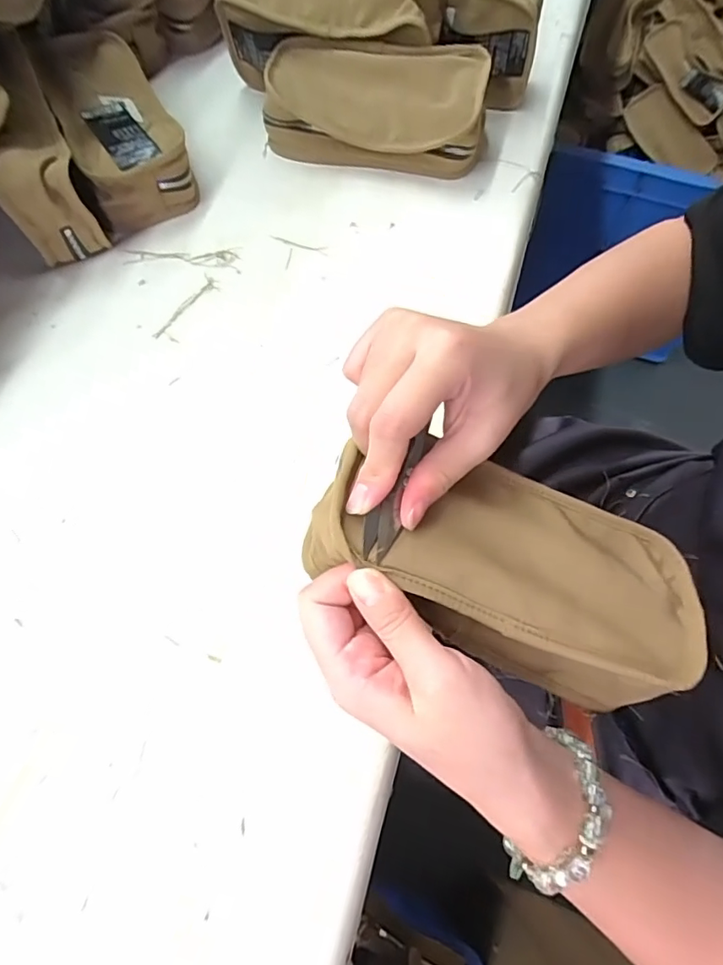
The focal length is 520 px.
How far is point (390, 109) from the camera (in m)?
0.417
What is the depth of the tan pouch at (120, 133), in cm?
45.3
